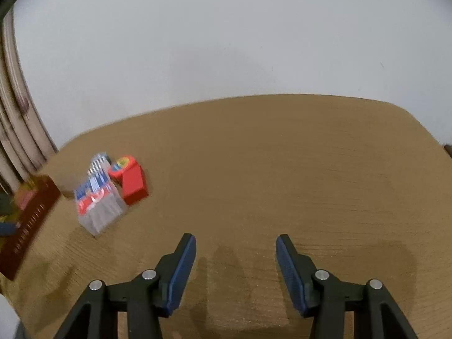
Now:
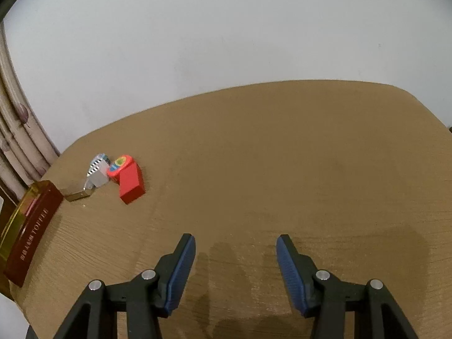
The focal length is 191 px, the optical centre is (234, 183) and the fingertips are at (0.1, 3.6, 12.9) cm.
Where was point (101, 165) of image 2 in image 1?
[103, 164]
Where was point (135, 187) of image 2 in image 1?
[139, 189]
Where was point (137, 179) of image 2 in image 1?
[141, 182]
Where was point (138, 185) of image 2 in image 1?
[142, 187]
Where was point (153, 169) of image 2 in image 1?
[153, 172]
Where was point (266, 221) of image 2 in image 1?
[263, 226]
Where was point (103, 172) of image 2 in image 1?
[105, 172]
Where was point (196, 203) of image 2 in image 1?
[196, 208]
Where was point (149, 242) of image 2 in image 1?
[149, 244]
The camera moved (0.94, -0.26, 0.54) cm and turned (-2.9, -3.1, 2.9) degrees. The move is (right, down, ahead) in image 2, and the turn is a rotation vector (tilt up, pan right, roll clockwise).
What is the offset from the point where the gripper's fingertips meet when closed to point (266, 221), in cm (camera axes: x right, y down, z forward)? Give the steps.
Match in image 1: (263, 226)
Lens distortion: small
Corrected for the turn = (263, 226) rotated by (2.9, 3.1, -2.9) degrees = (275, 215)
Disparity in x = 275 - 266 = 9 px, too small to triangulate
Depth ≈ 15.4 cm
Right of the camera = (x - centre x) × depth / focal length = (266 - 234) × 15.4 / 191 = 2.6 cm
Down from the camera = (y - centre y) × depth / focal length = (221 - 183) × 15.4 / 191 = 3.1 cm
Offset = (right, down, depth) - fingertips = (2.6, 3.1, 15.4) - (0.1, 3.6, 12.9) = (2.5, -0.5, 2.5) cm
If I closed now, would that point be between the fingertips? no
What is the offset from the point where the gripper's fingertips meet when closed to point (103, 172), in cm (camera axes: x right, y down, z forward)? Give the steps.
Match in image 1: (105, 172)
Lens distortion: too large to triangulate
Depth ≈ 25.7 cm
Right of the camera ≈ -21.4 cm
Down from the camera ≈ -1.8 cm
Offset = (right, down, depth) - fingertips = (-21.4, -1.8, 25.7) - (0.1, 3.6, 12.9) = (-21.5, -5.4, 12.8) cm
If I closed now, would that point be between the fingertips? no
